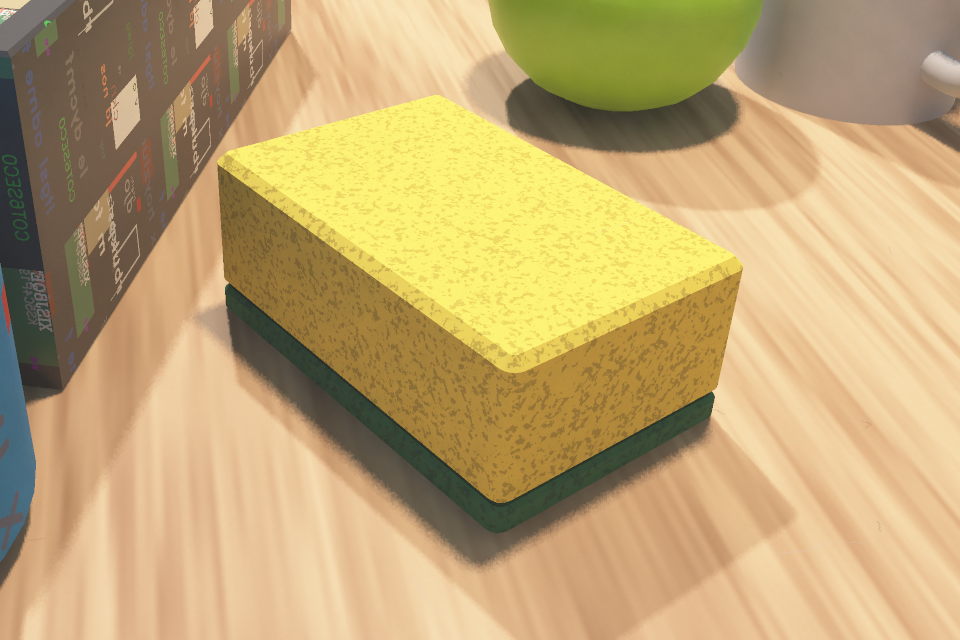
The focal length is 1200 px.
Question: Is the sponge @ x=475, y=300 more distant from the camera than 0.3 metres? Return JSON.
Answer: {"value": false}

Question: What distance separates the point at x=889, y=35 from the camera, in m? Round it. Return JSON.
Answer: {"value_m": 0.35}

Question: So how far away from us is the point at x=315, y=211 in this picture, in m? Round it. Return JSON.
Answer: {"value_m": 0.22}

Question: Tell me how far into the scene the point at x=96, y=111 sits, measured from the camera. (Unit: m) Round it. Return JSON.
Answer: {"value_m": 0.24}

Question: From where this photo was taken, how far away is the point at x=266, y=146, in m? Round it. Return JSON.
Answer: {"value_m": 0.25}

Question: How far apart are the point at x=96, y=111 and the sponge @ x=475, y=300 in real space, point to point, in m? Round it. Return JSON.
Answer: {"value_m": 0.09}

